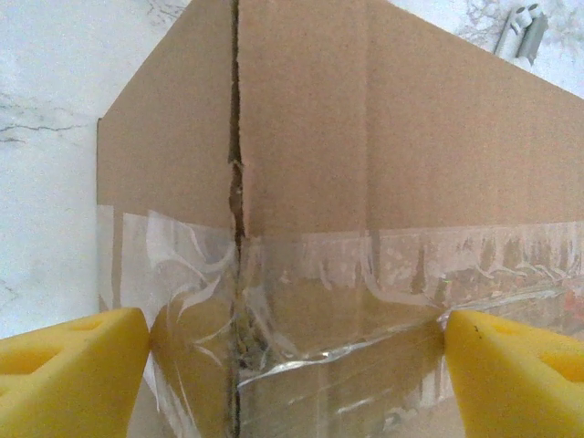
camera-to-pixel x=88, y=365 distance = 0.07 meters
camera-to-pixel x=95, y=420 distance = 0.07 meters
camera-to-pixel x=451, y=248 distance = 0.09 meters
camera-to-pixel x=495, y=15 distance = 0.40 meters
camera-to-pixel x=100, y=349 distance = 0.07 meters
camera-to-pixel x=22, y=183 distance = 0.17 meters
